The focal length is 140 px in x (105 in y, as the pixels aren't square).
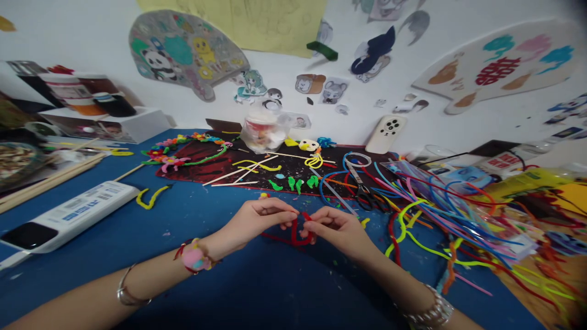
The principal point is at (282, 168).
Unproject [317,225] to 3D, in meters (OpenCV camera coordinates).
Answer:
(0.049, 0.107, 0.204)

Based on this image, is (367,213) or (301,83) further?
(301,83)

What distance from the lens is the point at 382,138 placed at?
0.50 m

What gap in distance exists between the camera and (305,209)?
0.32 m

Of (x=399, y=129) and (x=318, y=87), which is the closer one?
(x=318, y=87)

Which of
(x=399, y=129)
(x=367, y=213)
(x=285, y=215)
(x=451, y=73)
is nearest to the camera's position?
(x=285, y=215)

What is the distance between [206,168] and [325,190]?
0.32m

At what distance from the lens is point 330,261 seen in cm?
24.4

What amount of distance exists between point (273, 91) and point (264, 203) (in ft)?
1.46

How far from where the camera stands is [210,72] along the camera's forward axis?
1.344ft

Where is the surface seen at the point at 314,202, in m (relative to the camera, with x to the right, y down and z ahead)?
(0.075, 0.106, 0.339)

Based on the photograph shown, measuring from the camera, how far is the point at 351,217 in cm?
21.5

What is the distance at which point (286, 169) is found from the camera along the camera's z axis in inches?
16.26

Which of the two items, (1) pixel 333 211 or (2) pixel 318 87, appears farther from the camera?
(2) pixel 318 87

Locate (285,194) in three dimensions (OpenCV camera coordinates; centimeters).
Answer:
(0.7, 8.3, 34.8)

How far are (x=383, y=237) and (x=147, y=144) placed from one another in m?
0.77

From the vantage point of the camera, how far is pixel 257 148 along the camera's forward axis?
443 millimetres

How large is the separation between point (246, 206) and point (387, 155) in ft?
1.83

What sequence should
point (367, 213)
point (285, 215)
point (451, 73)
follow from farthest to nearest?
point (451, 73)
point (367, 213)
point (285, 215)

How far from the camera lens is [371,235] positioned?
296 millimetres

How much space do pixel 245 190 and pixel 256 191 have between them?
27 millimetres

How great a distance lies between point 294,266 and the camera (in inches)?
9.35

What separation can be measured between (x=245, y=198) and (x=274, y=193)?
69 millimetres
